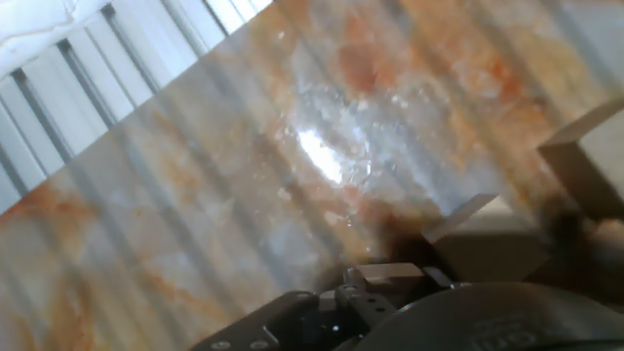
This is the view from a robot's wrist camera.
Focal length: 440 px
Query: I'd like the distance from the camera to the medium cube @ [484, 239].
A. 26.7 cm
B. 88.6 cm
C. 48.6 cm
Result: A
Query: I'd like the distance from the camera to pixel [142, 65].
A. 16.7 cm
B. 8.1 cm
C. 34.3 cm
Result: C
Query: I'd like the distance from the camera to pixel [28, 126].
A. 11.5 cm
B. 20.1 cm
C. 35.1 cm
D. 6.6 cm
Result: C
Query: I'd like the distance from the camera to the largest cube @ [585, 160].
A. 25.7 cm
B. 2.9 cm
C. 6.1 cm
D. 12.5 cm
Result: A
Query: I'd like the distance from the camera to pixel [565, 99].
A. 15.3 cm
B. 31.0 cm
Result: B
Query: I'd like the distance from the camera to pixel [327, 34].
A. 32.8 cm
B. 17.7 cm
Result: A
